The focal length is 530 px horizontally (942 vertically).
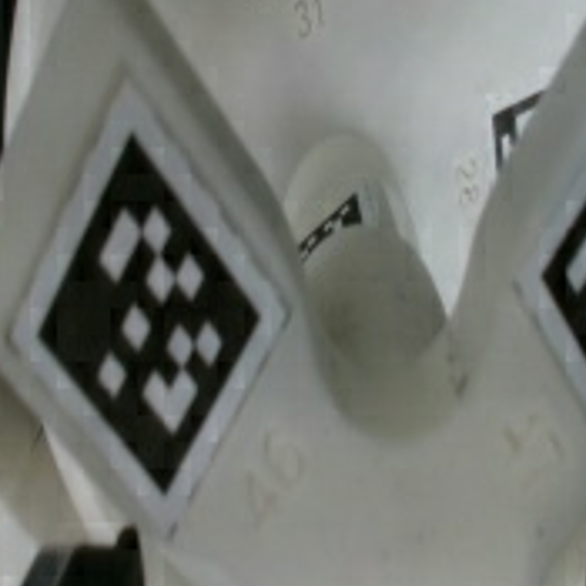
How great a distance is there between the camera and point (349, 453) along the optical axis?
0.231ft

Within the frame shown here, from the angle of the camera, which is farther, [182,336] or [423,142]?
[423,142]

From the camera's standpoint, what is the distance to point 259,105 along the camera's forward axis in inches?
6.67

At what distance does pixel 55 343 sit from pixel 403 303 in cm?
5.3

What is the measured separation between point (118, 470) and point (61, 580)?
0.01 metres

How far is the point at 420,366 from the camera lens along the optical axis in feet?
0.25

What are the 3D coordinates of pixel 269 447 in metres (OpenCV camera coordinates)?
(-0.003, 0.011, 0.070)

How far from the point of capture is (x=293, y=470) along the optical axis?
0.232ft

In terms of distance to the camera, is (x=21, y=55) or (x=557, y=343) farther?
(x=21, y=55)

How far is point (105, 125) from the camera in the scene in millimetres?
62

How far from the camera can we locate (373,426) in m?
0.07

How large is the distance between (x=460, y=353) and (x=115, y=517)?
0.15m

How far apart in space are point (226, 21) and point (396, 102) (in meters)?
0.06

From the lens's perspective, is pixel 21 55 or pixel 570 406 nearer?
pixel 570 406

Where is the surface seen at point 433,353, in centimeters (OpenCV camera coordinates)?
(2.1, 0.5, 7.8)

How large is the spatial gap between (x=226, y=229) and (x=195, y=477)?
0.02 meters

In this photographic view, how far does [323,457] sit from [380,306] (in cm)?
2.3

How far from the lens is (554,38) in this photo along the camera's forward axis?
163 mm

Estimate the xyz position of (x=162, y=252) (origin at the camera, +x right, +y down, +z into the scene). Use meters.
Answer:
(-0.016, -0.003, 0.065)

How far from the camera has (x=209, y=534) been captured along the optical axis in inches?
2.86

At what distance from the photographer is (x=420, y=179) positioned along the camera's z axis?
6.82 inches
